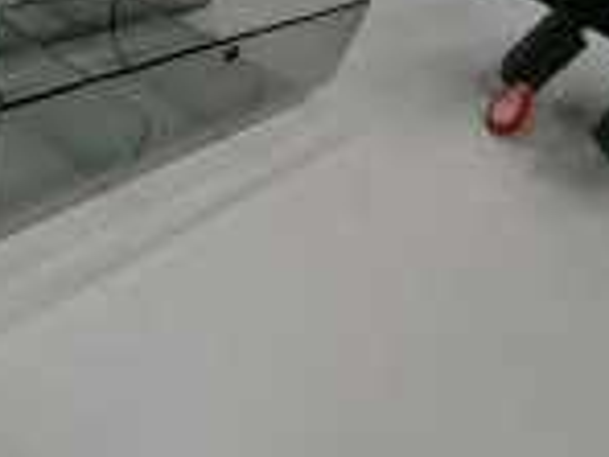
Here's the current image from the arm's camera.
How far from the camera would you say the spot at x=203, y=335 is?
220 millimeters
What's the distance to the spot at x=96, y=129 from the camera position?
220 millimeters
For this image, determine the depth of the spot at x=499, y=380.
254 millimeters
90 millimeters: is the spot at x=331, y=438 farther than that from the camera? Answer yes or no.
yes
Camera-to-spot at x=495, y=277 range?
298 millimeters
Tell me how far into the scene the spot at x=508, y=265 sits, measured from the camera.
308 millimeters
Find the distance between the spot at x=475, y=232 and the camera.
316 millimeters
